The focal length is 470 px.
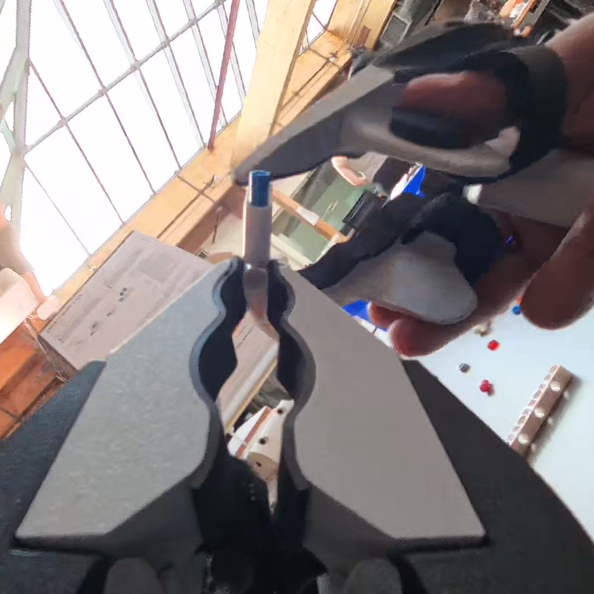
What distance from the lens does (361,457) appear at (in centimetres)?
7.5

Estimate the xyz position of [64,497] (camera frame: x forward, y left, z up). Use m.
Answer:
(0.065, 0.035, -0.030)

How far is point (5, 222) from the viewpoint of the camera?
3.232 meters

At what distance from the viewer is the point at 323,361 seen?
96 mm

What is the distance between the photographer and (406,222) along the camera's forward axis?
0.671 feet

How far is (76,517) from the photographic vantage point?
62 millimetres

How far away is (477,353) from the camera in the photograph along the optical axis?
1.227 ft

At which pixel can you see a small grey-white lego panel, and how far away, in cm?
(256,243), 12.9 cm

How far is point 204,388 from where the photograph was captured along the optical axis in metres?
0.091

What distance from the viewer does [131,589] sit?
54 millimetres

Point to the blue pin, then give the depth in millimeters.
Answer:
(259, 180), 123 millimeters
